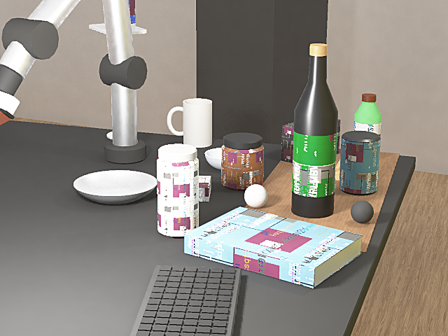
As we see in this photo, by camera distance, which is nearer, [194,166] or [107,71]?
[194,166]

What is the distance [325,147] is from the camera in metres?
1.559

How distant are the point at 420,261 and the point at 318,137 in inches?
76.38

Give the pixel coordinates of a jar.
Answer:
[177,190]

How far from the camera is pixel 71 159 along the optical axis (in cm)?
193.4

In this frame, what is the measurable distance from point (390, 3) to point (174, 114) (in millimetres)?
1342

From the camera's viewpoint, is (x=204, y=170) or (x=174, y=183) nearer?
(x=174, y=183)

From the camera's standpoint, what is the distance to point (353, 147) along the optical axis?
169.0 cm

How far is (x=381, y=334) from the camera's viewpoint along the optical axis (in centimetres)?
280.8

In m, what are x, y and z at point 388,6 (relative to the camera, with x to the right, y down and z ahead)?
(0.783, -0.766, 4.297)

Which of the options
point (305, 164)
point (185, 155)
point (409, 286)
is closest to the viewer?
point (185, 155)

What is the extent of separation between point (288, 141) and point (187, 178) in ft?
1.594

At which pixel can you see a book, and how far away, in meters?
(274, 246), 1.386 meters

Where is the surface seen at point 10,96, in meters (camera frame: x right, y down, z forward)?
(-0.368, -0.123, 1.562)

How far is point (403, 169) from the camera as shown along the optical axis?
1884mm

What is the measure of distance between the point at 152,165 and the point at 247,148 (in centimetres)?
27.3

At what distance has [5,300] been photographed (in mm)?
1272

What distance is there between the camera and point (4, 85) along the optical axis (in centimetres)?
157.7

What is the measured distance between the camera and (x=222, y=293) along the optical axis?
126.0 centimetres
